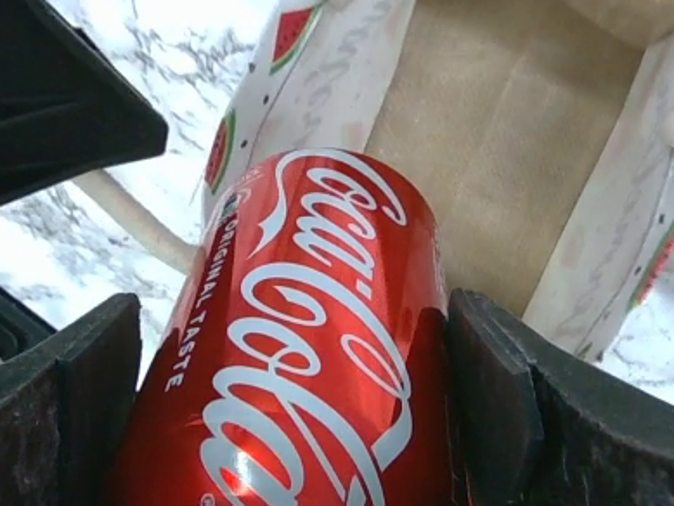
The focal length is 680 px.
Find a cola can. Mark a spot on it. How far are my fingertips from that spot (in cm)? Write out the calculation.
Where the fingertips would meet: at (294, 303), depth ≈ 14.9 cm
Cola can: at (290, 494), depth ≈ 9.7 cm
Forward = object depth - fingertip depth = 9.7 - 14.9 = -5.2 cm
Right of the fingertips ≈ 0.2 cm
Down from the fingertips ≈ 2.1 cm
Straight-line distance = √(forward² + right² + down²) = √((-5.2)² + 0.2² + 2.1²) = 5.6 cm
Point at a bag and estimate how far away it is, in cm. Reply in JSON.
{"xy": [524, 82], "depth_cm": 35.2}
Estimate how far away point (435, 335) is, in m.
0.137
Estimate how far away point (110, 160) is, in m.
0.217
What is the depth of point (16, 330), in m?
0.448
